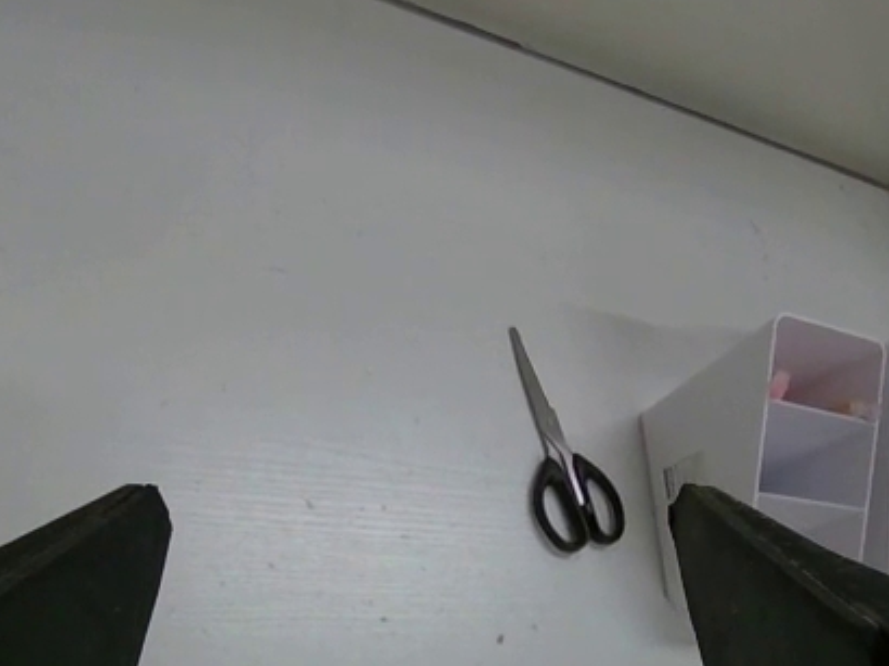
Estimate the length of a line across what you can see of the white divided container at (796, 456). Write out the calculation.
Physical size ≈ 14.1 cm
Edges: (650, 467), (875, 433)
Apparent size = √((875 - 650)² + (467 - 433)²) = 228 px
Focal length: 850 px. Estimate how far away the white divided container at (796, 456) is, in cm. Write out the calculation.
Distance from the camera = focal length · physical size / apparent size = 850 · 14.1 / 228 = 52.6 cm
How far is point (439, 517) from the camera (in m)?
0.49
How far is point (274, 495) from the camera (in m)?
0.45
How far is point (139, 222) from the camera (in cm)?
48.1
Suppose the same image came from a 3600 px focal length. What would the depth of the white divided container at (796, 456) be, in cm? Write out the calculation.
Distance from the camera = focal length · physical size / apparent size = 3600 · 14.1 / 228 = 222.6 cm
